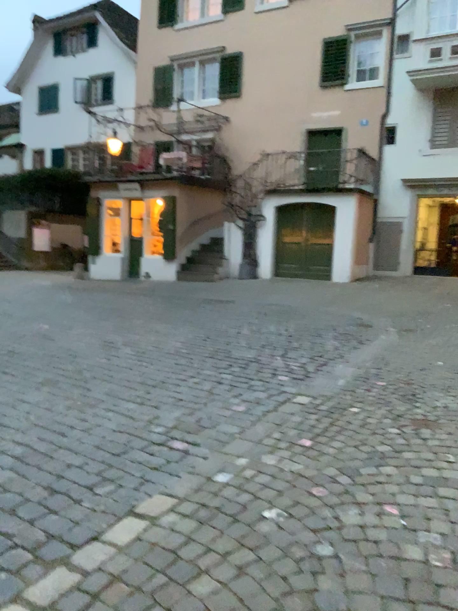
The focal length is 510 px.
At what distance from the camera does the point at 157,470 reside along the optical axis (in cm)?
269

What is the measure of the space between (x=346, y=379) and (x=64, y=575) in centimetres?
301

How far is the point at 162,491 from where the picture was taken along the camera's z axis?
2463 millimetres

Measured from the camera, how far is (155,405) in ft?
12.2

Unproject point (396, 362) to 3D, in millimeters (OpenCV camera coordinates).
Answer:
(1638, 624, 4941)

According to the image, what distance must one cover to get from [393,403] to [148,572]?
2.41m

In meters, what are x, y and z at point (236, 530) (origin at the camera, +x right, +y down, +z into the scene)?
(0.03, 0.97, 2.14)

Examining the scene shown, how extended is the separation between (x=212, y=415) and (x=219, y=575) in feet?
5.50

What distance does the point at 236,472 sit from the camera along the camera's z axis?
2656mm

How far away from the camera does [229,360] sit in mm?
4996

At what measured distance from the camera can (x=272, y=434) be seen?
10.4ft

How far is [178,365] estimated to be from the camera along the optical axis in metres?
4.80

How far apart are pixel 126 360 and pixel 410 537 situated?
333cm

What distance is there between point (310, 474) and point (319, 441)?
0.45 m

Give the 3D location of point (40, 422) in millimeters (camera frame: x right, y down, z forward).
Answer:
(-1233, 812, 3328)

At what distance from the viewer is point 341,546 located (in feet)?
6.59

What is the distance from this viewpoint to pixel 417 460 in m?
2.76
